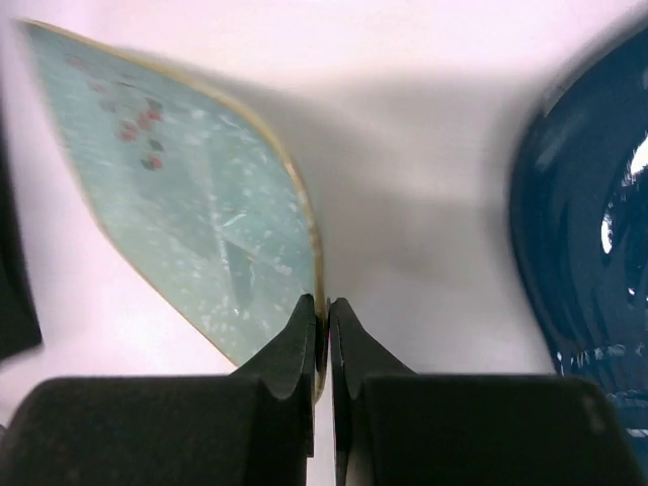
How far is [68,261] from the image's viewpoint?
1.034 ft

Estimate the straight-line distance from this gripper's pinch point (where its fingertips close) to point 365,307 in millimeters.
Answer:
53

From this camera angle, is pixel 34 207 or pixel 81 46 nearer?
pixel 81 46

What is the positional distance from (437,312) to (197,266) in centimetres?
13.8

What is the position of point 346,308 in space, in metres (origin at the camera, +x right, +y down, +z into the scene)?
(0.005, 0.019, 0.128)

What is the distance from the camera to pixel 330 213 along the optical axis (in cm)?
19.5

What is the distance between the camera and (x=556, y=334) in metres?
0.136

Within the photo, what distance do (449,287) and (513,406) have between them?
0.149 meters

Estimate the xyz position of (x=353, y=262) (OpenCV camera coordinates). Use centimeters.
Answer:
(1.1, 0.7, 19.4)

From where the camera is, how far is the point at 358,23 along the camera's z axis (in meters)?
0.171

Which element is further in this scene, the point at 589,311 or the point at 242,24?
the point at 242,24

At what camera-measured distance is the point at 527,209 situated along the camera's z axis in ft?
0.433

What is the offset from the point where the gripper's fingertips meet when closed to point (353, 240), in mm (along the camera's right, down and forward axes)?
(14, -25, 43)

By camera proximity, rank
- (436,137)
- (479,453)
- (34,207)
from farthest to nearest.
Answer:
(34,207), (436,137), (479,453)

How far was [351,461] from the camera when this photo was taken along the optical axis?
0.056 m

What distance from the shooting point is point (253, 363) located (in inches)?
3.33

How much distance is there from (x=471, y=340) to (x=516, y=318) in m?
0.022

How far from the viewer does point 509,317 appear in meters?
0.168

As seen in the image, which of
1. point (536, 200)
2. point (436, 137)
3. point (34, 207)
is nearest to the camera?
point (536, 200)

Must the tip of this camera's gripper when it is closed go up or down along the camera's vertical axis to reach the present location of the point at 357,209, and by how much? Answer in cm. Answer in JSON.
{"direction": "up", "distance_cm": 4.0}

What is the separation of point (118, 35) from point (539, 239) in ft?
0.848

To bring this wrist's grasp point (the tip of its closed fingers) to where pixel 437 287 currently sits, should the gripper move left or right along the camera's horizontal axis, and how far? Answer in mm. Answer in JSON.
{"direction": "right", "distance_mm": 51}

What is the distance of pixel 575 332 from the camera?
0.447ft

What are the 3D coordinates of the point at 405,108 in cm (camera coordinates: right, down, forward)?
(3.2, -5.9, 16.9)

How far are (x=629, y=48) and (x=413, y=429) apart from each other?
132mm

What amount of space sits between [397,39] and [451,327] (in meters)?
0.127

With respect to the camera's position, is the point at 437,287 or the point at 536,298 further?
the point at 437,287
